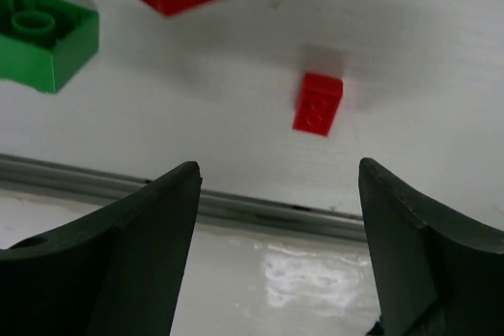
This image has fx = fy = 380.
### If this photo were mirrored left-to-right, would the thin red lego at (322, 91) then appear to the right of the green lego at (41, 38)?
no

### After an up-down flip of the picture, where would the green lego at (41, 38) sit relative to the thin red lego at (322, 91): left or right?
left

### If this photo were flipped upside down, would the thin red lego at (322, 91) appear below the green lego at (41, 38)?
no

